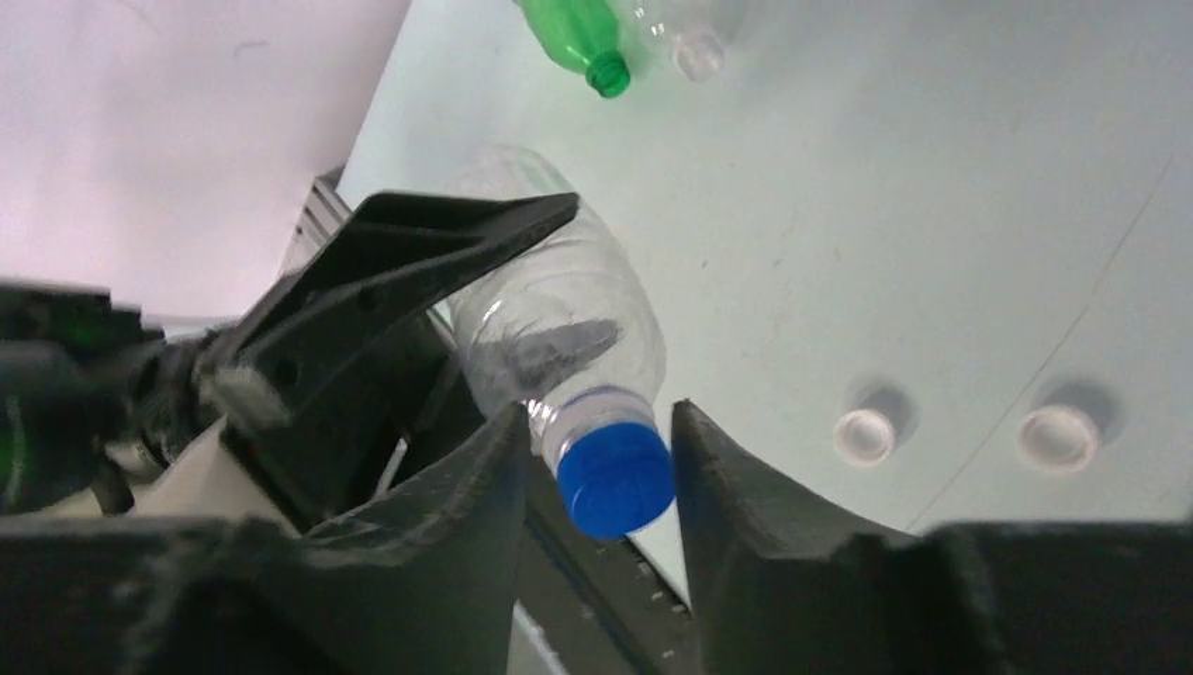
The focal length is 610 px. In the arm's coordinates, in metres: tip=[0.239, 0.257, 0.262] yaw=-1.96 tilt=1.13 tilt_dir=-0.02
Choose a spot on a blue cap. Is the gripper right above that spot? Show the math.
Blue cap: at (615, 478)
Spot straight below the gripper: (604, 411)
Offset right in the image ≈ 0.005 m
Offset up in the image ≈ -0.015 m
Image right, in the arm's axes = (cos(yaw), sin(yaw)) = (cos(-1.96), sin(-1.96)) = (-0.379, -0.925)
Image up, in the arm's axes = (-sin(yaw), cos(yaw)) = (0.925, -0.379)
Move = offset right * image right + offset up * image up = 0.005 * (-0.379, -0.925) + (-0.015) * (0.925, -0.379) = (-0.016, 0.001) m
Target = tip + move = (0.239, 0.257) + (-0.016, 0.001) = (0.223, 0.258) m
Length of the move = sqrt((-0.016)^2 + 0.001^2) = 0.016 m
Lined up (within 0.02 m)? 0.016 < 0.02, so yes
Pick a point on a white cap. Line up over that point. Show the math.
White cap: at (1058, 439)
Spot straight below the gripper: (604, 411)
Offset right in the image ≈ 0.086 m
Offset up in the image ≈ -0.014 m
Image right, in the arm's axes = (cos(yaw), sin(yaw)) = (cos(-1.96), sin(-1.96)) = (-0.379, -0.925)
Image up, in the arm's axes = (-sin(yaw), cos(yaw)) = (0.925, -0.379)
Move = offset right * image right + offset up * image up = 0.086 * (-0.379, -0.925) + (-0.014) * (0.925, -0.379) = (-0.046, -0.074) m
Target = tip + move = (0.239, 0.257) + (-0.046, -0.074) = (0.193, 0.183) m
Length of the move = sqrt((-0.046)^2 + (-0.074)^2) = 0.087 m
Lined up before the move (within 0.02 m)? 0.087 >= 0.02, so no
